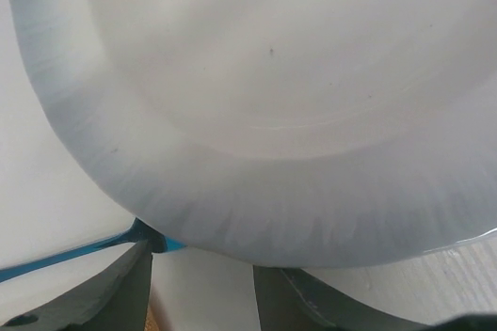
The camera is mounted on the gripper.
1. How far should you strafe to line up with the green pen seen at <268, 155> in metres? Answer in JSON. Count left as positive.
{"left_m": null}
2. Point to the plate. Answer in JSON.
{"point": [279, 88]}
